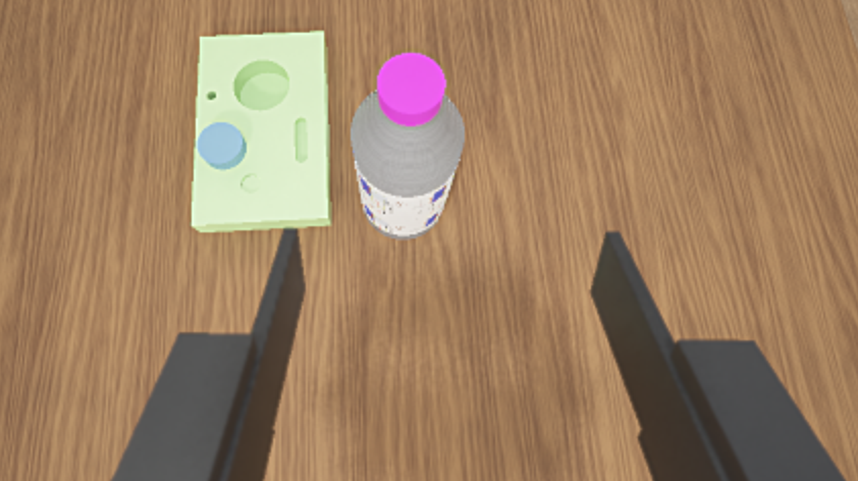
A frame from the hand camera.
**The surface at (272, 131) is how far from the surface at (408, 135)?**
17.8 cm

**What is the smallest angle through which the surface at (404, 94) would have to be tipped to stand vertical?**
90°

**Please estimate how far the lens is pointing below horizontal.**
77°

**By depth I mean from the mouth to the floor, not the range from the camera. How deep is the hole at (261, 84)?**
2.0 cm

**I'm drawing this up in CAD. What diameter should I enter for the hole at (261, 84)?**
4.3 cm

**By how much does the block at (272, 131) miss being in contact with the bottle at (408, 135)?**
2.4 cm

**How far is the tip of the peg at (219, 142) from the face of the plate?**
1.3 cm

